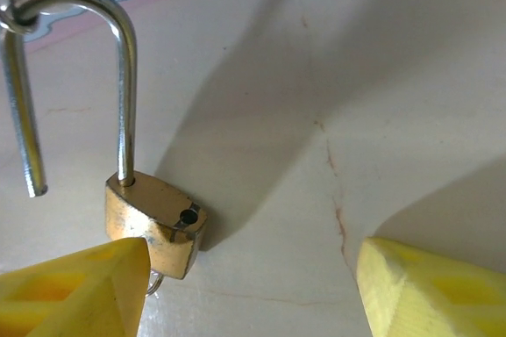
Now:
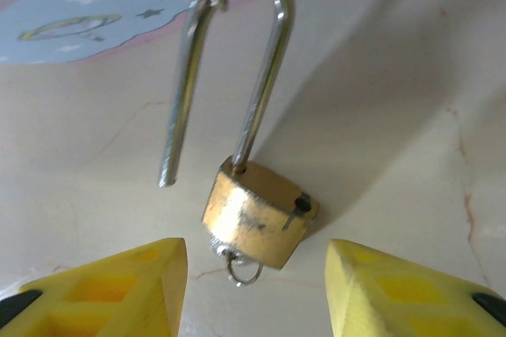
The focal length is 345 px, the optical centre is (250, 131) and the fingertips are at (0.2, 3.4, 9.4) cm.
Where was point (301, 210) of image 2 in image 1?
[185, 223]
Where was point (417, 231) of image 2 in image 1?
[297, 242]
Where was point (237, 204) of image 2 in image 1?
[125, 218]
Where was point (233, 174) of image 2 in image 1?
[121, 187]
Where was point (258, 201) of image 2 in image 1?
[141, 215]
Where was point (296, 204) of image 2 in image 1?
[181, 217]
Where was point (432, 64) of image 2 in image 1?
[298, 76]
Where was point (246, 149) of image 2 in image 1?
[128, 164]
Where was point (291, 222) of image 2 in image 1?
[175, 235]
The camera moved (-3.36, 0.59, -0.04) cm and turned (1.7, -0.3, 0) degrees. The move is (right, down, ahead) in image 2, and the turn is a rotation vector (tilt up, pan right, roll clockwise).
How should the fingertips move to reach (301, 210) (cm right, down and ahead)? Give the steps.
In image 1: (185, 223)
Lens distortion: small
With the camera's turn undone = (185, 223) rotated by (-1.7, 0.3, 0) degrees = (186, 234)
Parallax in x = 186 - 301 = -115 px
Pixels from centre = 186 - 250 = -64 px
Depth = (focal length · move right - pixels from centre · move ahead) / parallax = (345 · (-3.36) - (-64) · (-0.04)) / (-115) = (-1159.2 - 2.56) / (-115) = -1161.76 / (-115) = 10.1 cm
Right of the camera = (x - centre x) · depth / focal length = (301 - 250) · 10.1 / 345 = 1.5 cm
Down from the camera = (y - centre y) · depth / focal length = (210 - 131) · 10.1 / 345 = 2.3 cm
From the fingertips = (right, down, depth) - fingertips = (1.5, 2.3, 10.1) - (0.2, 3.4, 9.4) = (1.3, -1.1, 0.7) cm
Between the fingers? maybe
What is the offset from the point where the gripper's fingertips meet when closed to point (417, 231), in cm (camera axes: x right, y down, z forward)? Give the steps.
In image 1: (297, 242)
Lens distortion: small
With the camera's turn undone = (297, 242) rotated by (-1.7, 0.3, 0) degrees = (299, 253)
Parallax in x = 299 - 417 = -118 px
Pixels from centre = 299 - 250 = 49 px
Depth = (focal length · move right - pixels from centre · move ahead) / parallax = (345 · (-3.36) - 49 · (-0.04)) / (-118) = (-1159.2 - (-1.96)) / (-118) = -1157.24 / (-118) = 9.8 cm
Right of the camera = (x - centre x) · depth / focal length = (417 - 250) · 9.8 / 345 = 4.7 cm
Down from the camera = (y - centre y) · depth / focal length = (231 - 131) · 9.8 / 345 = 2.8 cm
From the fingertips = (right, down, depth) - fingertips = (4.7, 2.8, 9.8) - (0.2, 3.4, 9.4) = (4.5, -0.6, 0.4) cm
Between the fingers? maybe
